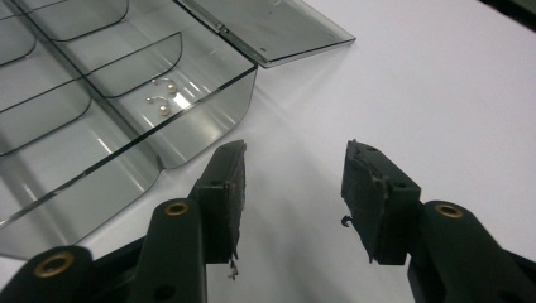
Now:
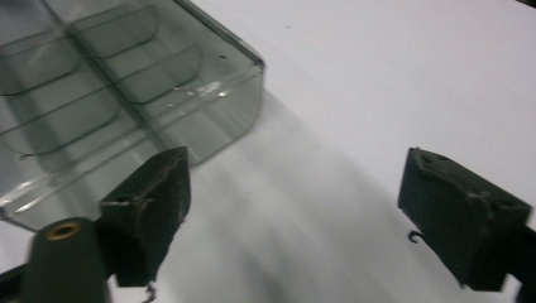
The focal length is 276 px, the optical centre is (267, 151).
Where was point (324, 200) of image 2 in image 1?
[316, 200]
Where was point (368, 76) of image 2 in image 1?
[352, 71]
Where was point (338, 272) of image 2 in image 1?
[333, 271]
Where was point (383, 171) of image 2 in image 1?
hidden
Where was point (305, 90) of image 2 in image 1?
[291, 84]
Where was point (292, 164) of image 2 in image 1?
[283, 164]
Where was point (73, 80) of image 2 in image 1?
[30, 67]
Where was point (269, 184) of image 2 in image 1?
[261, 186]
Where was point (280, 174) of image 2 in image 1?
[271, 175]
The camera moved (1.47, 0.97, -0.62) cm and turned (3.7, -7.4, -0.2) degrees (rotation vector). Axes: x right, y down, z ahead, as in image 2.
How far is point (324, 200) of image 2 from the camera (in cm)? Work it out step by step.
Match in image 1: (316, 200)
Lens distortion: small
Without the rotation = (316, 200) rotated by (-3.7, 7.4, 0.2) degrees = (355, 221)
Disparity in x = 355 - 324 = 31 px
Pixels from centre = 355 - 267 = 88 px
Depth = (focal length * move right - pixels from centre * move ahead) / disparity = (276 * 1.47 - 88 * (-0.62)) / 31 = (405.72 - (-54.56)) / 31 = 460.28 / 31 = 14.8 cm
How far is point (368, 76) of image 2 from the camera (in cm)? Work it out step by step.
Match in image 1: (352, 71)
Lens distortion: small
Without the rotation = (352, 71) rotated by (-3.7, 7.4, 0.2) degrees = (391, 87)
Disparity in x = 391 - 368 = 23 px
Pixels from centre = 391 - 267 = 124 px
Depth = (focal length * move right - pixels from centre * move ahead) / disparity = (276 * 1.47 - 124 * (-0.62)) / 23 = (405.72 - (-76.88)) / 23 = 482.6 / 23 = 21.0 cm
